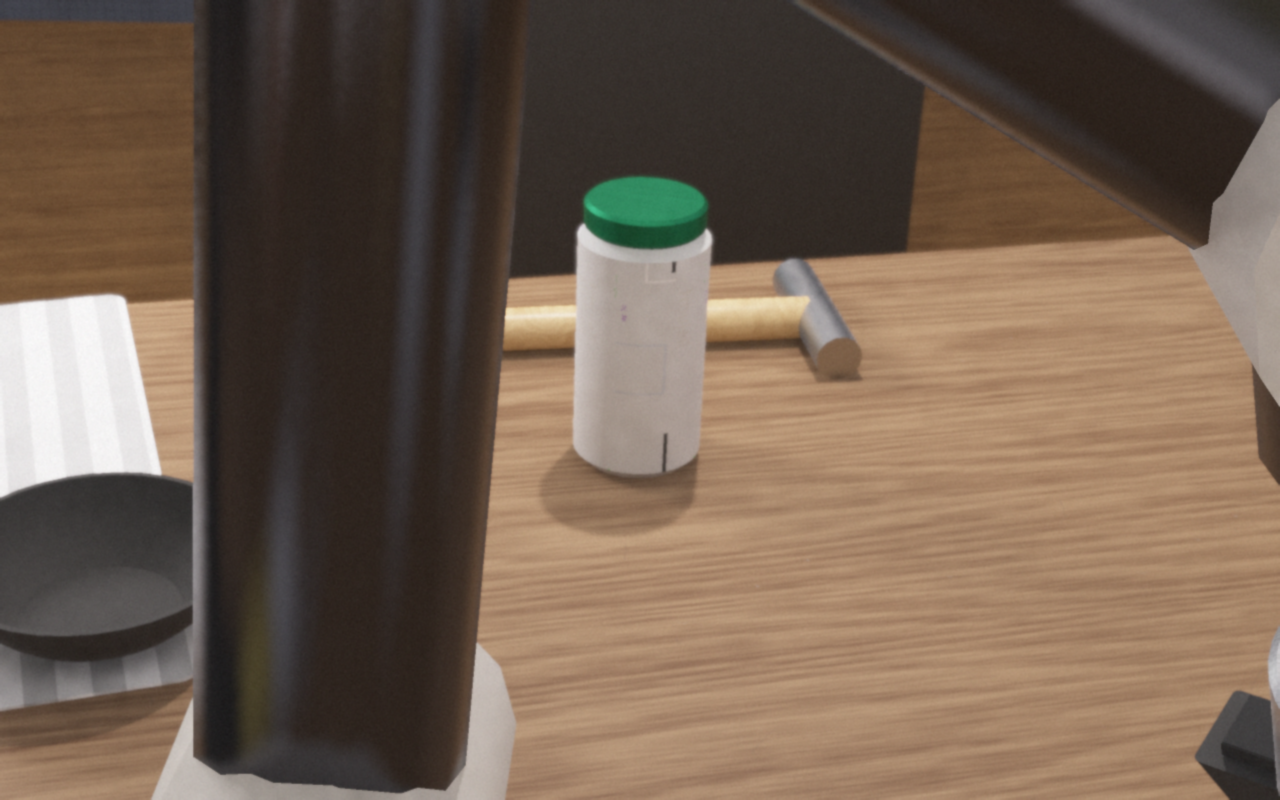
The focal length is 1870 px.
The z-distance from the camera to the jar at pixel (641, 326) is 92 centimetres.
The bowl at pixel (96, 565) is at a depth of 86 centimetres.
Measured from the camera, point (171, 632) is 79 centimetres away.
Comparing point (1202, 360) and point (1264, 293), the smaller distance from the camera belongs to point (1264, 293).
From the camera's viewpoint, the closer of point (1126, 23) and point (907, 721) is point (1126, 23).
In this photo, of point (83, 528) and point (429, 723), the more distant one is point (83, 528).
